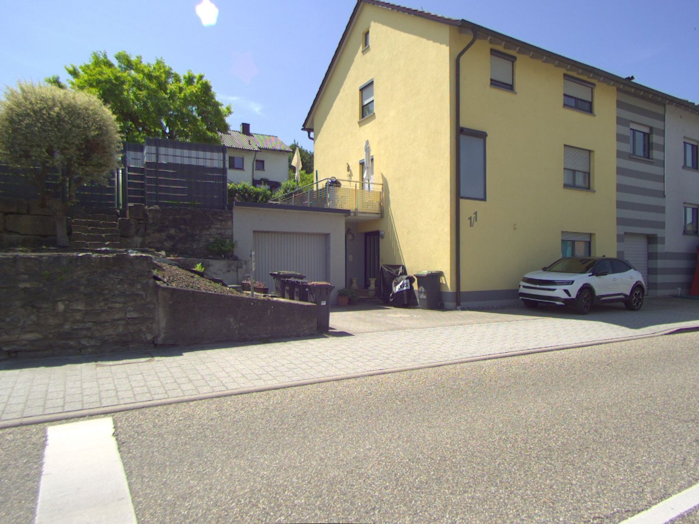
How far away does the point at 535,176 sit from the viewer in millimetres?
14511

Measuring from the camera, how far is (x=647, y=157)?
59.7ft

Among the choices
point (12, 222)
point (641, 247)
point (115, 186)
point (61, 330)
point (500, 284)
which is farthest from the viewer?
point (641, 247)

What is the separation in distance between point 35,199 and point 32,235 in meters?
1.84

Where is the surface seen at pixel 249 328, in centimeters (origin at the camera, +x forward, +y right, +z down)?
(718, -169, 108)

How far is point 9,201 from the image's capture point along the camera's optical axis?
918cm

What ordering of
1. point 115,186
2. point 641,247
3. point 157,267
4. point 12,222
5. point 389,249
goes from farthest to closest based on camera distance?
point 641,247
point 389,249
point 115,186
point 12,222
point 157,267

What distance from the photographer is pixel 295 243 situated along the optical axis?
42.2 ft

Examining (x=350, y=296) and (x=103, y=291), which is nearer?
(x=103, y=291)

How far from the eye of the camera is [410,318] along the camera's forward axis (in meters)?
10.3

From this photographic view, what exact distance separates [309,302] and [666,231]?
1810 centimetres

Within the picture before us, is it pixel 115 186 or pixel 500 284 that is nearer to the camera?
pixel 115 186

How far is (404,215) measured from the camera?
14011mm

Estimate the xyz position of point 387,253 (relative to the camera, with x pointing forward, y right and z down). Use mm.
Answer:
(14761, 1286, -270)

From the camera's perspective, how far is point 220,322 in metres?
6.89

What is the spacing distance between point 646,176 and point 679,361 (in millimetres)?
14150

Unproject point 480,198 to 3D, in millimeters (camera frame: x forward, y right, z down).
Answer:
(13119, 3912, -1832)

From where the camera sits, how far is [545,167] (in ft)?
48.5

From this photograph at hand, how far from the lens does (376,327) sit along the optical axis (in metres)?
8.70

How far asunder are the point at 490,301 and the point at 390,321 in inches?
204

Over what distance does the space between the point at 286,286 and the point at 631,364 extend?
6.16m

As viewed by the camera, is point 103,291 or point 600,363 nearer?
point 103,291

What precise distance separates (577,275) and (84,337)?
11700 millimetres
